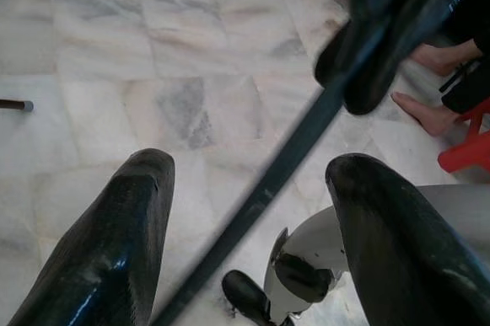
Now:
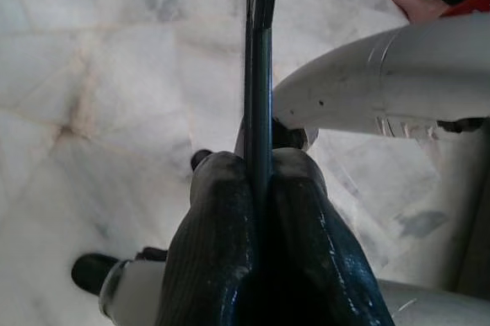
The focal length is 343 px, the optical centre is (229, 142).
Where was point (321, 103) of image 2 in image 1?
[342, 251]
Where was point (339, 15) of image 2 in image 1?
[354, 129]
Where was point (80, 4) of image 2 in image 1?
[123, 139]
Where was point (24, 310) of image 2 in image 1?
out of view
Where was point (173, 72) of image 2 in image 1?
[203, 194]
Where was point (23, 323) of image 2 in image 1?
out of view
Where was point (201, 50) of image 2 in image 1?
[228, 172]
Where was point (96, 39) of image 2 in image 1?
hidden
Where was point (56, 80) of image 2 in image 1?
hidden
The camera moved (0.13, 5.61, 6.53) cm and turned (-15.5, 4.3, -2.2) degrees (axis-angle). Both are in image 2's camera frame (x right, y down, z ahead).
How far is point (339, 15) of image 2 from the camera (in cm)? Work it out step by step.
Same point in image 1: (354, 129)
Lens distortion: small
Without the rotation = (354, 129) rotated by (15.5, -4.3, 2.2) degrees = (333, 39)
Parallax in y = 39 − 15 = 24 px
Pixels from centre = 39 − 142 = -103 px
Depth = (focal length × move down − pixels from centre × move ahead) / parallax = (343 × 5.61 − (-103) × 6.53) / 24 = (1924.23 − (-672.59)) / 24 = 2596.82 / 24 = 108.2 cm
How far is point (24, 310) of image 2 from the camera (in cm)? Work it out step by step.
Same point in image 1: out of view, so can't triangulate
Depth ≈ 58.5 cm
